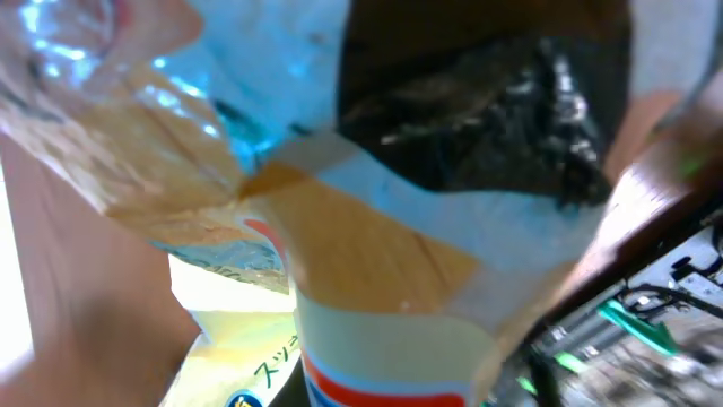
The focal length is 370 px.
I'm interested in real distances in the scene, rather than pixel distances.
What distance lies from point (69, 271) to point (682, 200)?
85.1 centimetres

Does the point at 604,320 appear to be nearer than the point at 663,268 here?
No

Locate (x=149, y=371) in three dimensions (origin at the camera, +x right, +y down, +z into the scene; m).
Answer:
(-0.424, 0.346, 0.739)

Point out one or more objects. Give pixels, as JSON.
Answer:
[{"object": "bag", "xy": [373, 282]}]

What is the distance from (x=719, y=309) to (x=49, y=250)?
897 mm

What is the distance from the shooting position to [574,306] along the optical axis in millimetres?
372

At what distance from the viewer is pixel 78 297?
671 millimetres

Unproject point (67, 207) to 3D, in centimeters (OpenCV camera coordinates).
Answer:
(-43.7, 0.9, 54.5)

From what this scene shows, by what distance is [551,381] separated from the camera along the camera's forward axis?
1.338 ft

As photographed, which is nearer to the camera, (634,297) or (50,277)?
(634,297)

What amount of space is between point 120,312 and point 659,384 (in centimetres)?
79.8

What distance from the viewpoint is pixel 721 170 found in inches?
11.02

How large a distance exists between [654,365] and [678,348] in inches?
1.29

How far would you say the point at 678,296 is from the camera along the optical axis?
0.328 metres

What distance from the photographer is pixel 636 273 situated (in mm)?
331

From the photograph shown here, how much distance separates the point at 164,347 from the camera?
2.214ft

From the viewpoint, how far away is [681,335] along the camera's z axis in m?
0.350

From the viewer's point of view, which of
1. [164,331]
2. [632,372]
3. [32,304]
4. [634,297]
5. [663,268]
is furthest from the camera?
[32,304]
